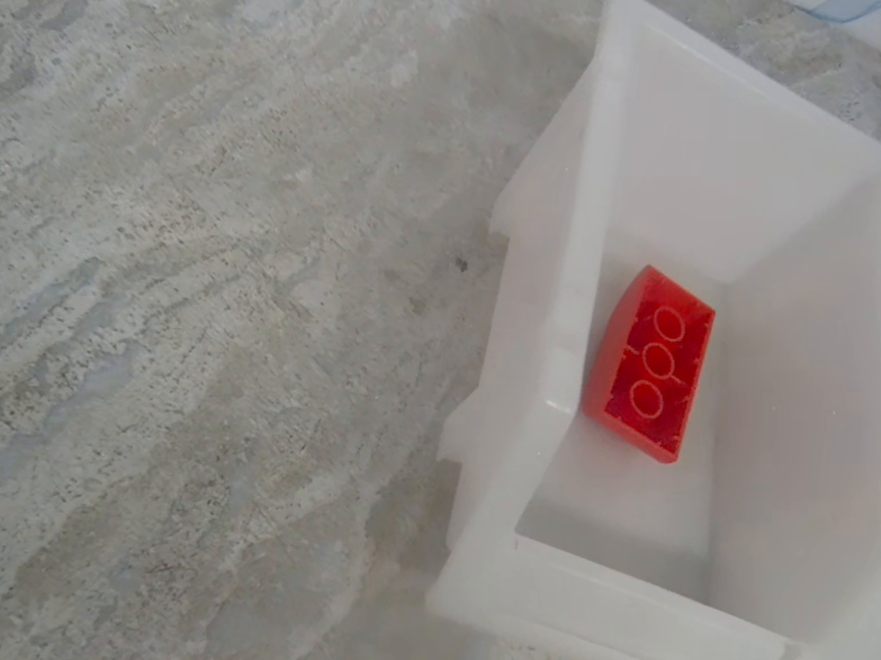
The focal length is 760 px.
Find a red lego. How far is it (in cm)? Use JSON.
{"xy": [639, 394], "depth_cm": 26.7}
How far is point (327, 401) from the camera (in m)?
0.244
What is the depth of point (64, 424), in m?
0.213
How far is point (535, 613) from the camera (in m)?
0.207
